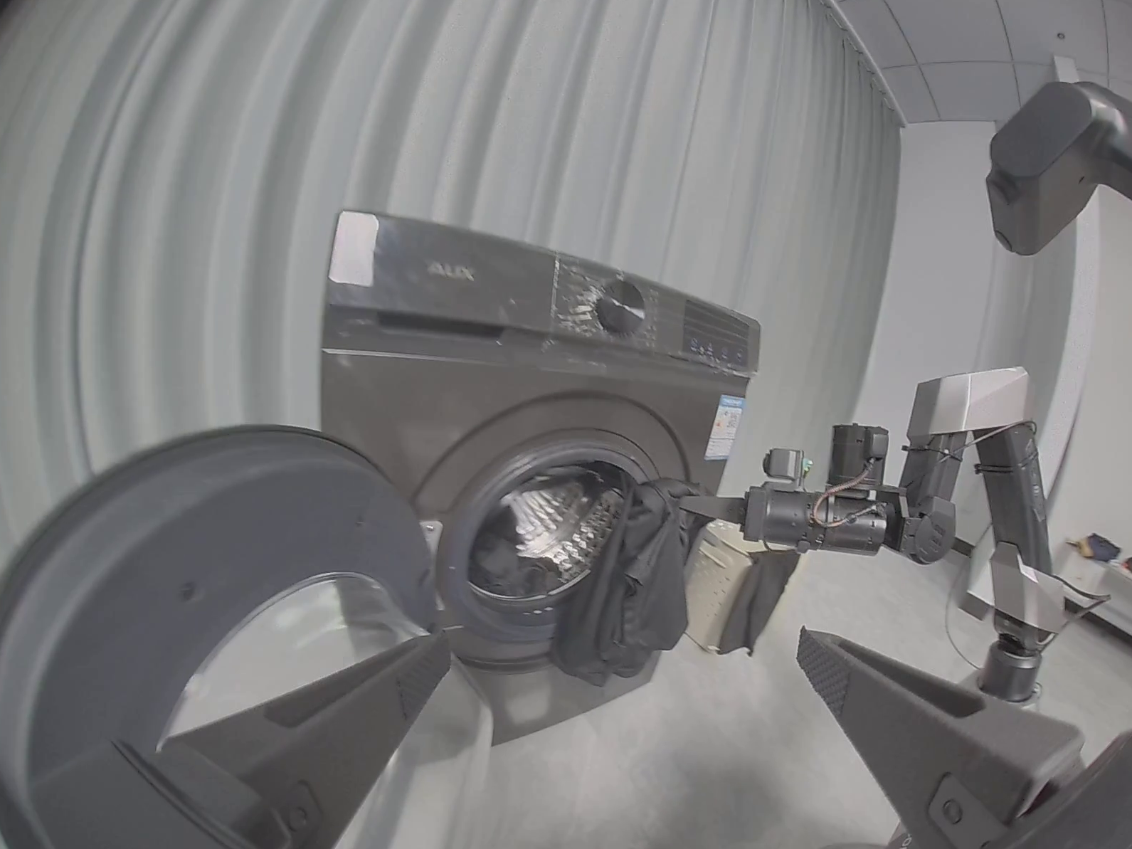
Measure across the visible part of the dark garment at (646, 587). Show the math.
Real size ≈ 12.2 cm
Edges: (595, 560), (686, 609)
Size in pixels = √((686 − 595)² + (609 − 560)²) = 103 px
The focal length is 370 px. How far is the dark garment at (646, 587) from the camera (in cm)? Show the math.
Depth = focal length × real size ÷ size in pixels = 370 × 12.2 ÷ 103 = 43.8 cm
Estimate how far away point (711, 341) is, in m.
0.51
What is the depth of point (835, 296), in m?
1.68
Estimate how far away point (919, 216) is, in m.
1.76
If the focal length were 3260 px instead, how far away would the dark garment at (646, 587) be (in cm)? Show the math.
Depth = focal length × real size ÷ size in pixels = 3260 × 12.2 ÷ 103 = 386.1 cm
